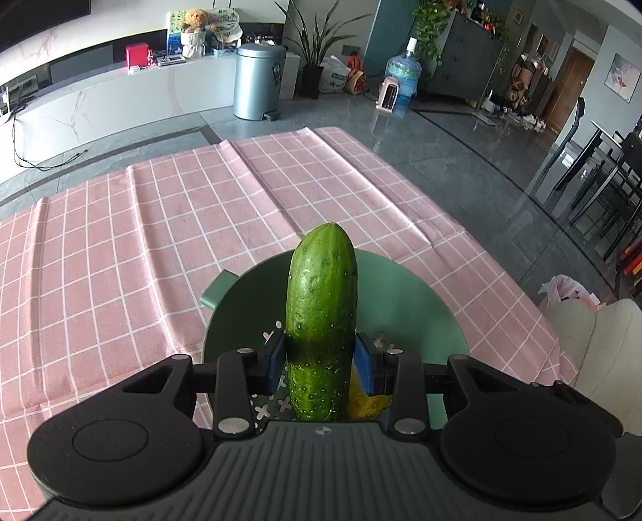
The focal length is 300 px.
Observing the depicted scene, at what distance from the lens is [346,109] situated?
1769mm

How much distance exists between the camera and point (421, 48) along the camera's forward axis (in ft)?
6.35

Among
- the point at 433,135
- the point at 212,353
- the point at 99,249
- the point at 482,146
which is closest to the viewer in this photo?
the point at 212,353

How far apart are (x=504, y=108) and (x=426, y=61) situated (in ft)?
7.29

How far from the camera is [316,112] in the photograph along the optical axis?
1.64 m

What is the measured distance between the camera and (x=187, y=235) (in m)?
0.34

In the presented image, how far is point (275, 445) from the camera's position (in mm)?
54

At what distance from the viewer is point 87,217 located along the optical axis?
320 millimetres

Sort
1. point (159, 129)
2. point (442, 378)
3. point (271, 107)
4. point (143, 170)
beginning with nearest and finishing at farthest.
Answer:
1. point (442, 378)
2. point (143, 170)
3. point (159, 129)
4. point (271, 107)

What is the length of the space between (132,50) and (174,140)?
2.085ft

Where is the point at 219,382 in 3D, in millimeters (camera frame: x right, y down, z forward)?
(-30, 33, 79)

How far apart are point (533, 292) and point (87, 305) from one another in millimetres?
1391

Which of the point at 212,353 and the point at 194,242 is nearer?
the point at 212,353

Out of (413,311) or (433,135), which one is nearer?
(413,311)

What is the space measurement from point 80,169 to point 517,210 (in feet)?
7.56

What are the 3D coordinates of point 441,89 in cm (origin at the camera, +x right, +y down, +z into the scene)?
(113.9, -169.4, 231.8)

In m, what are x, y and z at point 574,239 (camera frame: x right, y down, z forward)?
(1.726, -0.197, 1.500)

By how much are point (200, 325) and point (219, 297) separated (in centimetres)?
8.9

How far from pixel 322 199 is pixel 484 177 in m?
1.60

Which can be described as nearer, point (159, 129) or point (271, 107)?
point (159, 129)

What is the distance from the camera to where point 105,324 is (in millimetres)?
241

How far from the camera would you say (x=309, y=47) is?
154.2cm

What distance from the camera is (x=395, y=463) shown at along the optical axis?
0.05 metres
